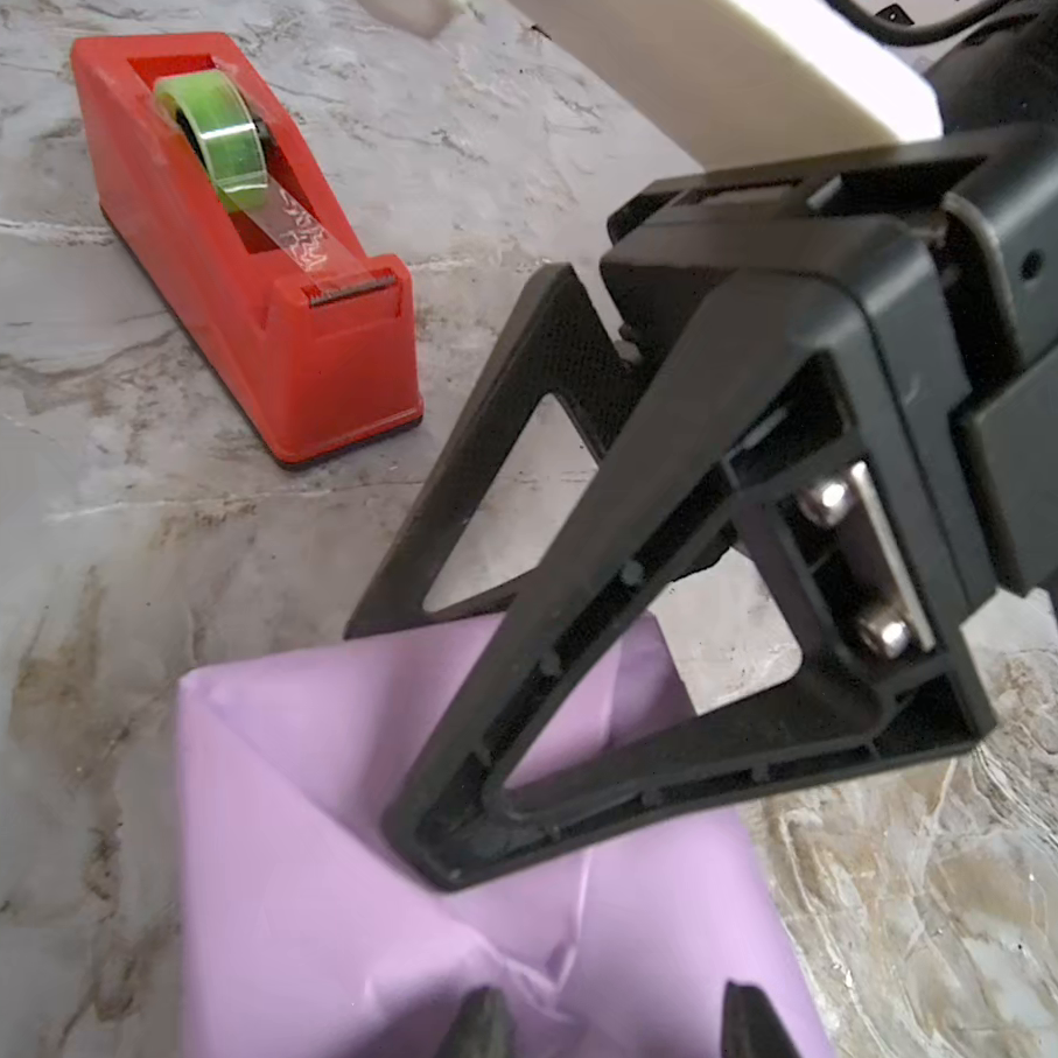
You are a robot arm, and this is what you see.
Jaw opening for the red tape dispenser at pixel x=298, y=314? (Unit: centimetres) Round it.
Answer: 7 centimetres.
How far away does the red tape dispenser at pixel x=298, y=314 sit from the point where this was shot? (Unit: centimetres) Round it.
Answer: 25 centimetres.
